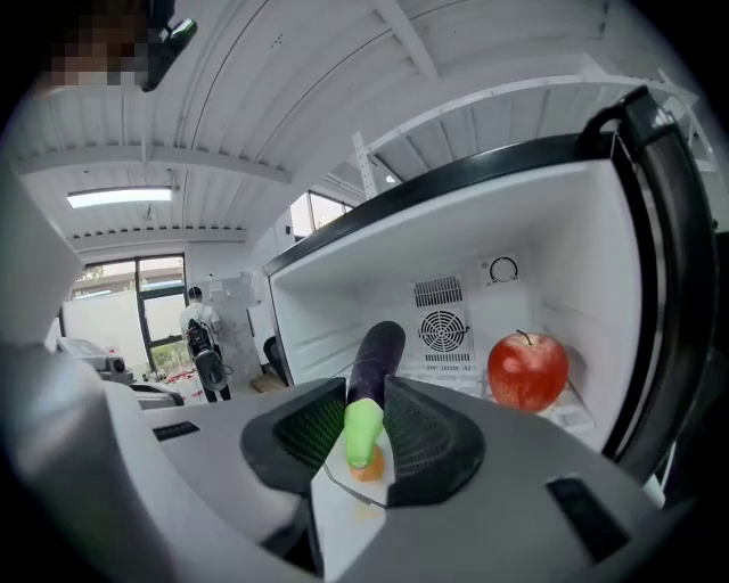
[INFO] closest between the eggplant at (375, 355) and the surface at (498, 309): eggplant at (375, 355)
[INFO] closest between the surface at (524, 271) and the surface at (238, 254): surface at (524, 271)
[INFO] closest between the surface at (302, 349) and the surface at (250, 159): surface at (302, 349)
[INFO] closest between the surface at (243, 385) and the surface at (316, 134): surface at (316, 134)
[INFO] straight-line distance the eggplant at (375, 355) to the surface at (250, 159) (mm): 2409
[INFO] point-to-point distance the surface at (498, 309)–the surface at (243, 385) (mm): 3351
